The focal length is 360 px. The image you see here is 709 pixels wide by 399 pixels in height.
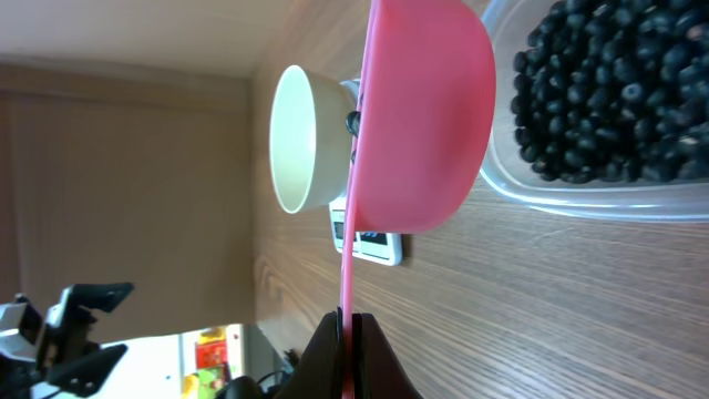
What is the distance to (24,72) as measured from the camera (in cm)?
92.8

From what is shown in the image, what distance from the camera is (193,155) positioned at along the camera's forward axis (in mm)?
1085

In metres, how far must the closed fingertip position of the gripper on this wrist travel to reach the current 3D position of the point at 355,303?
0.429

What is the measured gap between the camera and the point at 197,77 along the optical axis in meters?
1.089

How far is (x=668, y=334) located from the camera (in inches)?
7.29

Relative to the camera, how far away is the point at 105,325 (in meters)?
1.004

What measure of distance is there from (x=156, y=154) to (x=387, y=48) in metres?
1.124

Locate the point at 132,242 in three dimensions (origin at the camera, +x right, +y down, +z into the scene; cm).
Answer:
(-62.8, 12.5, 102.6)

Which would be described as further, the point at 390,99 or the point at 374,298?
the point at 374,298

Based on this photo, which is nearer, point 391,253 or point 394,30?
point 394,30

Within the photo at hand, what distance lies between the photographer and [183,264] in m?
1.077

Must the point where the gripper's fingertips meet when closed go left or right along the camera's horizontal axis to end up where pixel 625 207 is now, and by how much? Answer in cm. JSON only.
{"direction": "right", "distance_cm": 10.7}

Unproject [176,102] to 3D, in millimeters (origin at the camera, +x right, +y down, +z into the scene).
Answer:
(-519, -287, 1065)

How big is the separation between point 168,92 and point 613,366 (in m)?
1.170

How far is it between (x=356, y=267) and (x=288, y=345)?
434 millimetres

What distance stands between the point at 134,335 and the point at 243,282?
33.1cm

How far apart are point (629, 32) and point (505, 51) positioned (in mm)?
58

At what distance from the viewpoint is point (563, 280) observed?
0.770 ft

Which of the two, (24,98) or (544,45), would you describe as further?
(24,98)

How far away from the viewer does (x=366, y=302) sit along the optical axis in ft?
1.568

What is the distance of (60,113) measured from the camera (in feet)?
3.143

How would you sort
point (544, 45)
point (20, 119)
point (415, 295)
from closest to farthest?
point (544, 45)
point (415, 295)
point (20, 119)

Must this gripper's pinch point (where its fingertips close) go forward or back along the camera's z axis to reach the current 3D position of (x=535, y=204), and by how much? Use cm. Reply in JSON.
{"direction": "forward", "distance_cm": 7.8}

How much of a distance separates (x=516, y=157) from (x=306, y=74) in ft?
0.774

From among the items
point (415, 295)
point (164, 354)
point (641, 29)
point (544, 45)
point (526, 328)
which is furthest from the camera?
point (164, 354)

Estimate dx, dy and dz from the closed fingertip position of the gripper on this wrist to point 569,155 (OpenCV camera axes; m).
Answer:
(0.107, -0.056, 0.078)

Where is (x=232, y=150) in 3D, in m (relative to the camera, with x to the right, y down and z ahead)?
(-0.373, -0.153, 1.130)
